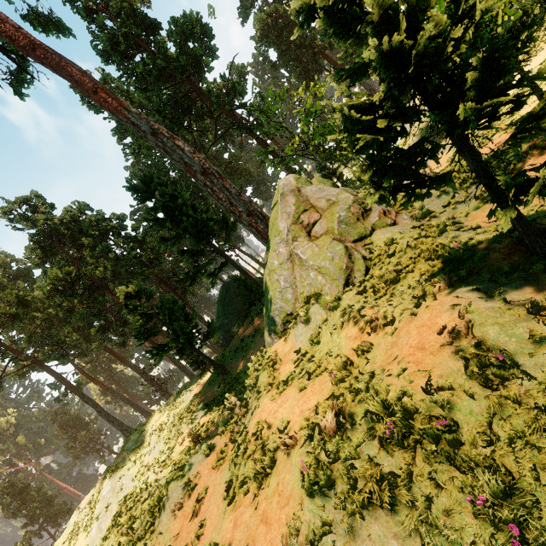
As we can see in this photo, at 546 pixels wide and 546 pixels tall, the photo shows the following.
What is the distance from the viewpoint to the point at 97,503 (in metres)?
24.9

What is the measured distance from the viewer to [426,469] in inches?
131

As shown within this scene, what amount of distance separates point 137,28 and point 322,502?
33314 millimetres

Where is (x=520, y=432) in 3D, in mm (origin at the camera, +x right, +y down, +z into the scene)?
(2715, 1743, 2990)

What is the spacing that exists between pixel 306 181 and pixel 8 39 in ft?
58.0

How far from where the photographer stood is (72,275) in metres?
29.7

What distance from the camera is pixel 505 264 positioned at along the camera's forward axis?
5223 millimetres

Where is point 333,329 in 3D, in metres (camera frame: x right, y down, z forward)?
(1.70, 1.60, 7.70)

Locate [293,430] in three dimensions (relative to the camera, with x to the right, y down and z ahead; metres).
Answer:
(0.45, 3.38, 5.86)

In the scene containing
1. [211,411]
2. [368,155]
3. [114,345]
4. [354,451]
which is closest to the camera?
[354,451]

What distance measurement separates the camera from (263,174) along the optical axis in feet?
256

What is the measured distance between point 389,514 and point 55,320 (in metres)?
51.7

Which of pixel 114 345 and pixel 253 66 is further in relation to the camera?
pixel 253 66

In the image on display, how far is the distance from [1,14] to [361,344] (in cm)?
2386

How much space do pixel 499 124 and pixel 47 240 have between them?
146 feet

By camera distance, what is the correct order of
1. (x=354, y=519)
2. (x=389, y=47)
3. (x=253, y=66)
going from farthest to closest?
(x=253, y=66)
(x=354, y=519)
(x=389, y=47)

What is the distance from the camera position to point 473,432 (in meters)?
3.26

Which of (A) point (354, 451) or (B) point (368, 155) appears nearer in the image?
(A) point (354, 451)

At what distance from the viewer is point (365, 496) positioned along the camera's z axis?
3461mm

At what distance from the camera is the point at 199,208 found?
23766mm

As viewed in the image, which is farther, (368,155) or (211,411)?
(211,411)

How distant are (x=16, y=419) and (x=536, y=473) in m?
108

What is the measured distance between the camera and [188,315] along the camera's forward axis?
17.3 m
